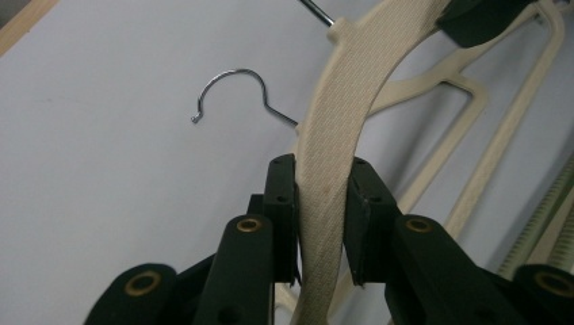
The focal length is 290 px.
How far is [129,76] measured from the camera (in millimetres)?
226

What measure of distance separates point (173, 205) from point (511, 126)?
7.41 inches

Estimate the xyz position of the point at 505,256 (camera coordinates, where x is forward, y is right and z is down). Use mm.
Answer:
(128, 96, 41)

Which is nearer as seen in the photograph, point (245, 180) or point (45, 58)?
point (245, 180)

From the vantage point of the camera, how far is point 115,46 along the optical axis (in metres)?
0.244

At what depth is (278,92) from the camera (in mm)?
190

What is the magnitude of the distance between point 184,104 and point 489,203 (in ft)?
0.616

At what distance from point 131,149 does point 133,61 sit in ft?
0.271

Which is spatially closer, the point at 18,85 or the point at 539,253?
the point at 539,253

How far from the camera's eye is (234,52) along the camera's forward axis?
0.700ft

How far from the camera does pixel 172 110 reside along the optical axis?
20.2 cm

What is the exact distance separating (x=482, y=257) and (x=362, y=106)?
0.101 m

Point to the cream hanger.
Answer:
[329,156]

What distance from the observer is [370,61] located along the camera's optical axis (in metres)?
0.079

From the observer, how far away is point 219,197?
0.168 meters

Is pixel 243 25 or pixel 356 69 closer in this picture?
pixel 356 69

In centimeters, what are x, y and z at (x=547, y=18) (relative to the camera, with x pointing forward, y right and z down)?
(17.2, 15.3, -8.5)

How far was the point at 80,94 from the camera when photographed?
0.229 meters
